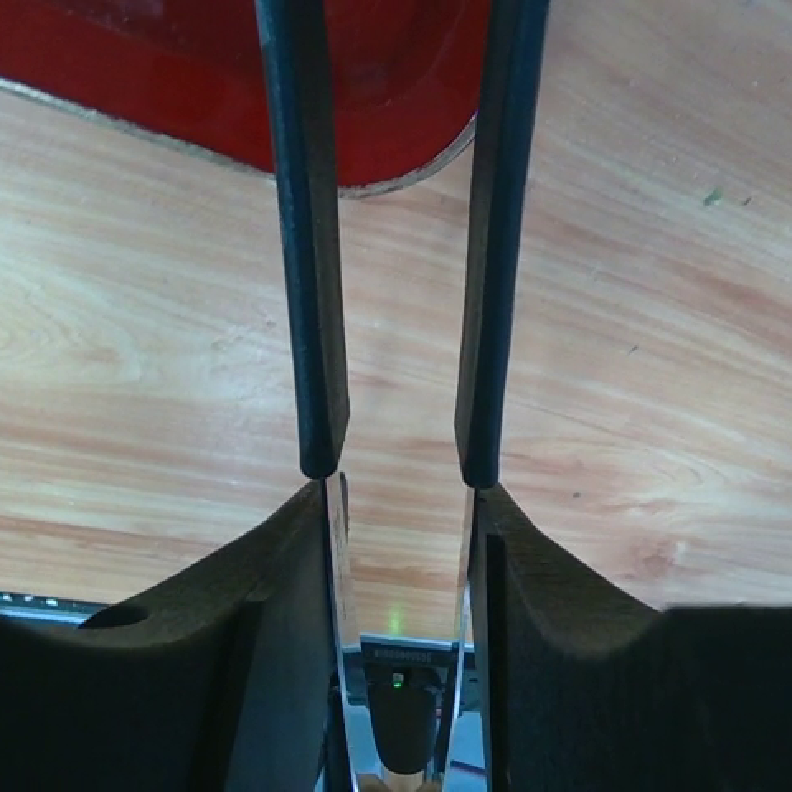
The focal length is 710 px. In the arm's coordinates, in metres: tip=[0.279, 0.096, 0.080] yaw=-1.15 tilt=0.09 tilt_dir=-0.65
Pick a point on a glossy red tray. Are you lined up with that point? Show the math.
Glossy red tray: pixel (150, 61)
Where the gripper would land: (395, 291)
Error right in the picture ≈ -0.045 m
Error up in the picture ≈ 0.066 m
Picture right, in the arm's axes = (cos(yaw), sin(yaw)) = (cos(-1.15), sin(-1.15)) = (0.408, -0.913)
Picture up, in the arm's axes = (-sin(yaw), cos(yaw)) = (0.913, 0.408)
Move = error right × picture right + error up × picture up = -0.045 × (0.408, -0.913) + 0.066 × (0.913, 0.408) = (0.042, 0.068) m
Goal = tip + move = (0.279, 0.096) + (0.042, 0.068) = (0.321, 0.164) m
Distance to move = √(0.042² + 0.068²) = 0.080 m
Lined up (within 0.02 m)? 0.080 ≥ 0.02, so no
